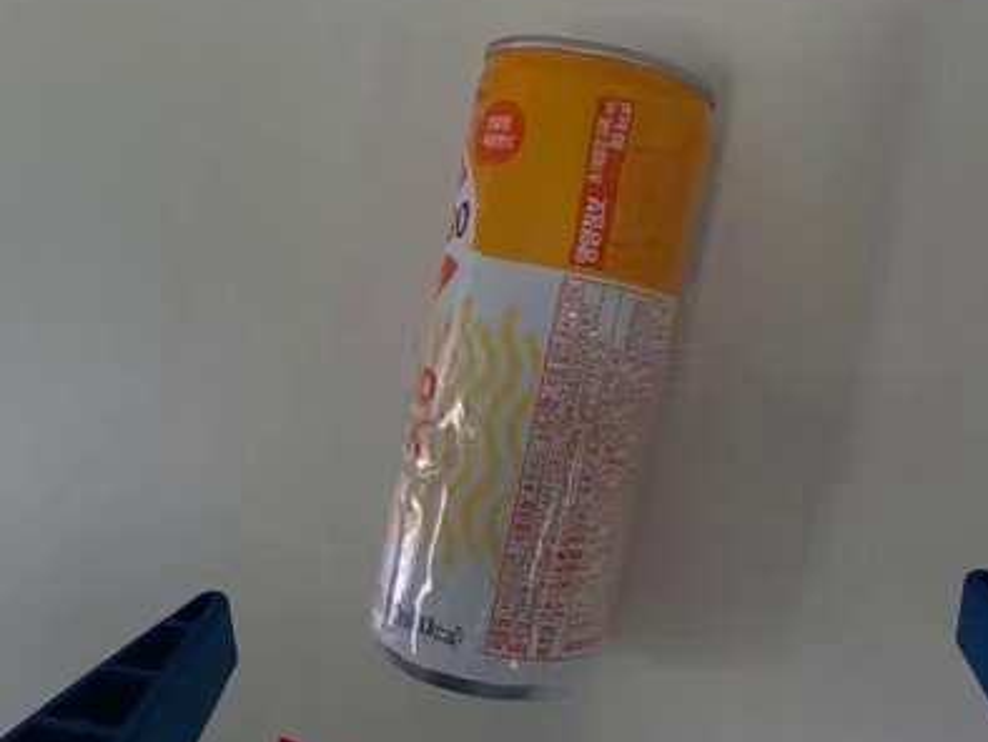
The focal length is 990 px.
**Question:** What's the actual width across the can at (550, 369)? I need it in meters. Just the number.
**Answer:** 0.052

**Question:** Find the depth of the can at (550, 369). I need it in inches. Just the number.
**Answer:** 7.7

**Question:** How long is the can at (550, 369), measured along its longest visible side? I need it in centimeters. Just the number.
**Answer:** 13.1

